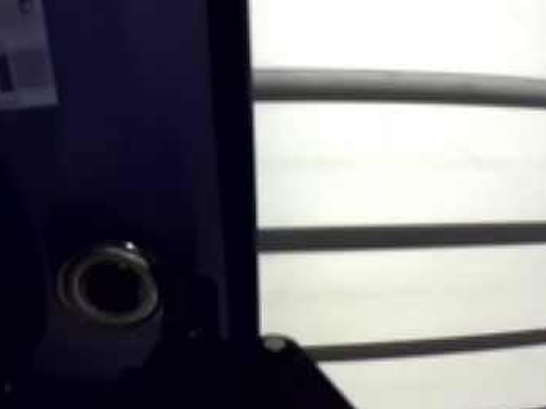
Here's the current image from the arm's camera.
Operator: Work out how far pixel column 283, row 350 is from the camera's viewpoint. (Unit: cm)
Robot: 12.5 cm.
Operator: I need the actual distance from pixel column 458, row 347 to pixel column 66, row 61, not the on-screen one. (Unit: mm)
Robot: 174 mm.
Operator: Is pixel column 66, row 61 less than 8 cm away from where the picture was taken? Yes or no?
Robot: No.
